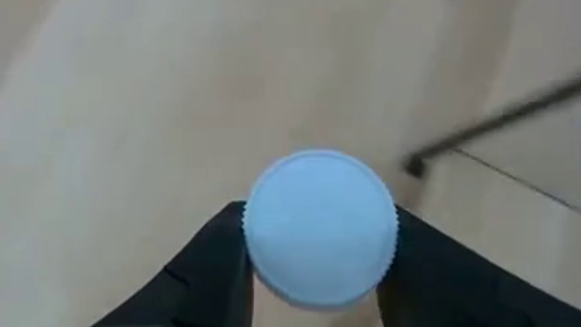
<question>What's the extra depth of the surface at (553,251) beyond the surface at (364,187) (centimeters)? Round it. Leave out the unit.</question>
<answer>23</answer>
<question>What is the distance between the surface at (521,45) and the white-capped bottle near (318,231), measured point to point (centimeters)? Round it. Leave out the unit.</question>
<answer>37</answer>
<question>What's the distance to the surface at (343,124) from the camera position (centimeters)? Round it. Leave out the unit.</question>
<answer>35</answer>
<question>Give me the range from the camera to the surface at (79,249). Use centimeters. Round it. Leave out the unit.</question>
<answer>30</answer>
